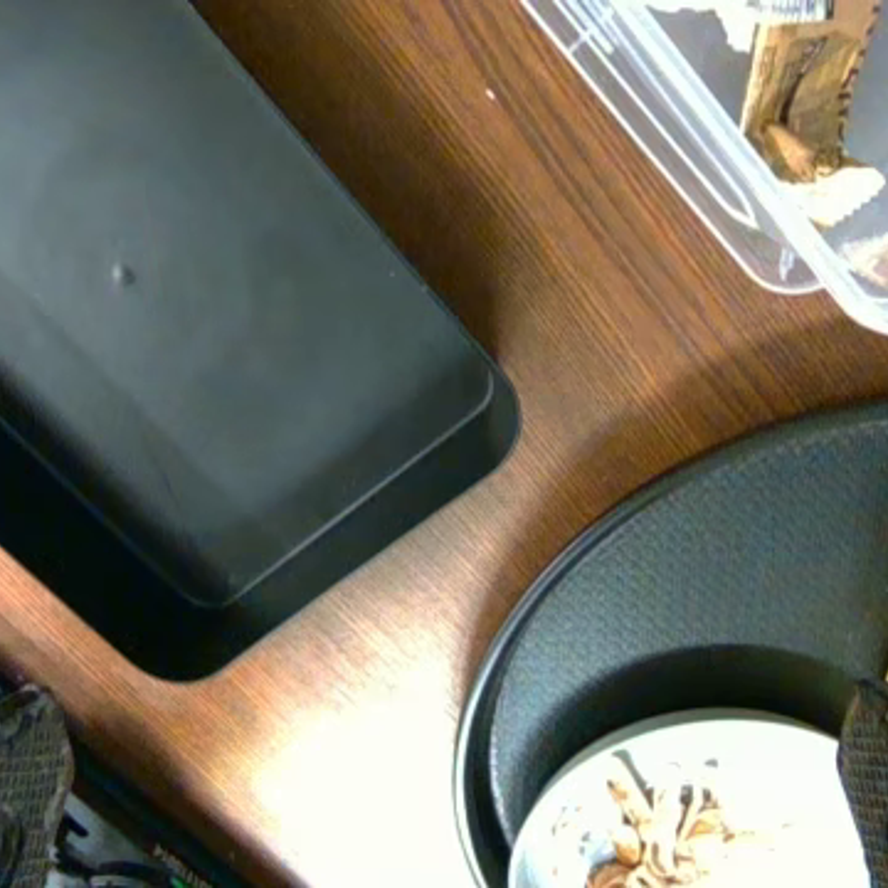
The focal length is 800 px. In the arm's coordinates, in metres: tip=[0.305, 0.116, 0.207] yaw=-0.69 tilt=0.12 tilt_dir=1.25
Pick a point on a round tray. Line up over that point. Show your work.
Round tray: at (746, 590)
Going straight down, the gripper lands at: (485, 338)
Error right in the picture ≈ 0.110 m
Error up in the picture ≈ -0.102 m
Picture right, in the arm's axes = (cos(yaw), sin(yaw)) = (cos(-0.69), sin(-0.69)) = (0.771, -0.637)
Picture up, in the arm's axes = (-sin(yaw), cos(yaw)) = (0.637, 0.771)
Move = error right * picture right + error up * picture up = 0.110 * (0.771, -0.637) + (-0.102) * (0.637, 0.771) = (0.020, -0.149) m
Goal = tip + move = (0.305, 0.116) + (0.020, -0.149) = (0.325, -0.033) m
Distance to move = sqrt(0.020^2 + (-0.149)^2) = 0.150 m
Lined up to begin with (within 0.02 m)? 0.150 >= 0.02, so no
